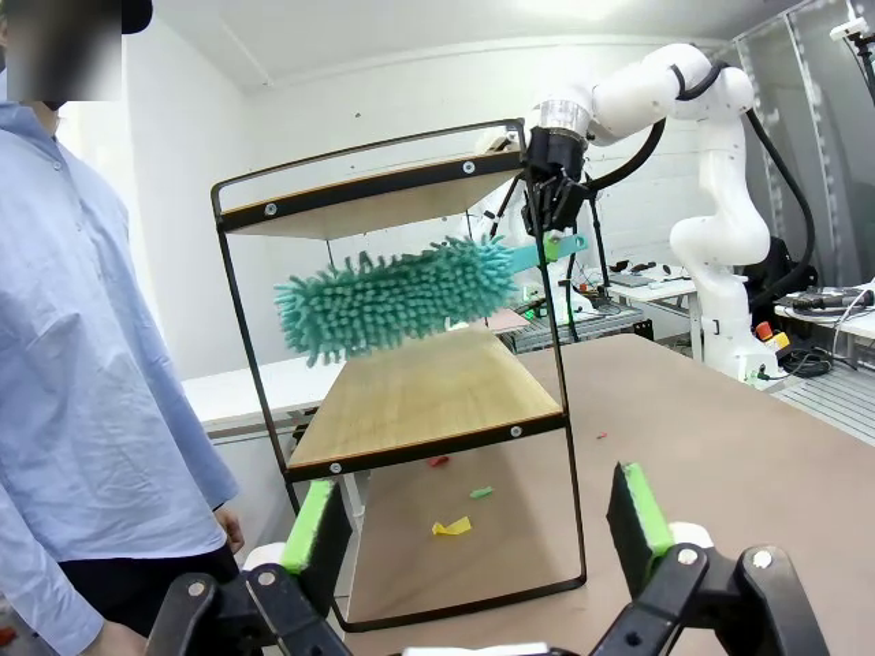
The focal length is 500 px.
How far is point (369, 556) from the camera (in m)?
0.464
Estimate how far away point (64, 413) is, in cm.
37.9
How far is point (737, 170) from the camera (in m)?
0.838
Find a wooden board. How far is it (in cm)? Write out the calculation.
Location: (451, 388)
Opposite edges: (312, 422), (530, 374)
Size in the image = sqrt((530 - 312)**2 + (422 - 374)**2) = 223 px
Actual size ~ 19.2 cm
Depth = focal length * actual size / size in the image = 500 * 19.2 / 223 = 43.0 cm
